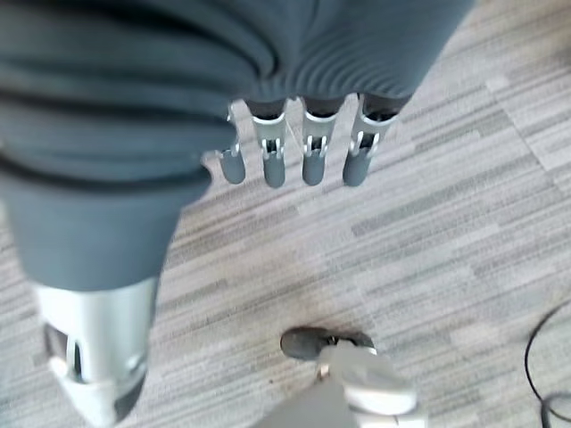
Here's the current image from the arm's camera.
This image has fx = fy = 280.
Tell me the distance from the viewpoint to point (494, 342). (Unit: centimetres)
About 55.2 centimetres.
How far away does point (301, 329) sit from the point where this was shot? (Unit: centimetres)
About 59.7 centimetres.
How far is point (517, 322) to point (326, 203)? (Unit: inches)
About 17.4 inches.
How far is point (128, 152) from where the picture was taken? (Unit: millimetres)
About 65 millimetres.
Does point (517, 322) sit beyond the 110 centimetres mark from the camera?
No.
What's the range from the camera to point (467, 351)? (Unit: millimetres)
About 555 millimetres.
